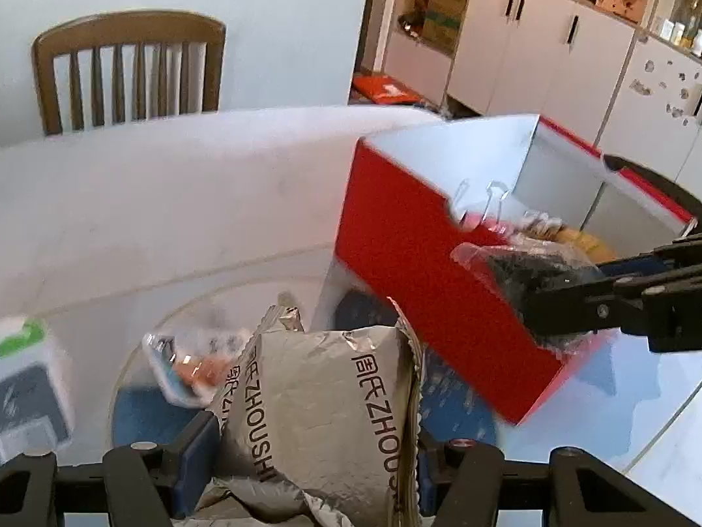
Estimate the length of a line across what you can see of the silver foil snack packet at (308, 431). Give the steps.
Physical span ≈ 5.3 cm
Edges: (222, 431), (418, 431)
Apparent span = 418 - 222 = 196 px
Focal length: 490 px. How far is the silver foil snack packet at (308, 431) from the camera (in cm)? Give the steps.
Distance from the camera = focal length × physical span / apparent span = 490 × 5.3 / 196 = 13.2 cm
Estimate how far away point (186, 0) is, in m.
1.003
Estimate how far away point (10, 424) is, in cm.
21.7
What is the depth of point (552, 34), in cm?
180.6
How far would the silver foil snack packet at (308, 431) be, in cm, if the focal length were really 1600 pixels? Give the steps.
Distance from the camera = focal length × physical span / apparent span = 1600 × 5.3 / 196 = 43.3 cm
